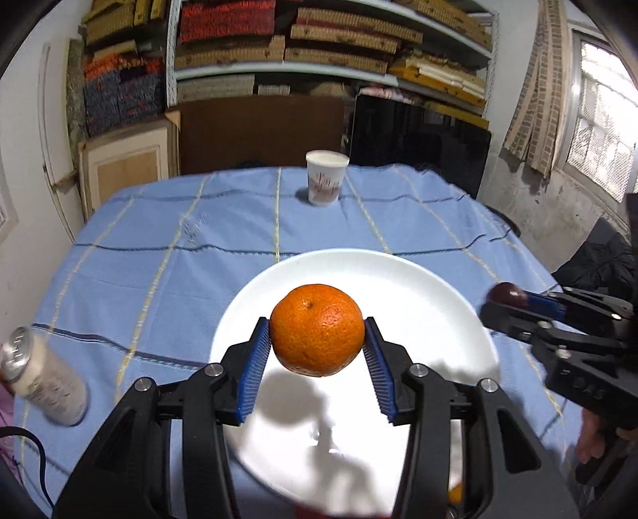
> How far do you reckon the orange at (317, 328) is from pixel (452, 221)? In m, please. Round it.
0.45 meters
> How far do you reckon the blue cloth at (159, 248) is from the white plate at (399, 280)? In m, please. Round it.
0.32 meters
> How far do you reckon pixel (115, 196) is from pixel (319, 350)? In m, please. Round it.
0.58 meters
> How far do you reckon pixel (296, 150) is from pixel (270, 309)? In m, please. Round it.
1.09 meters
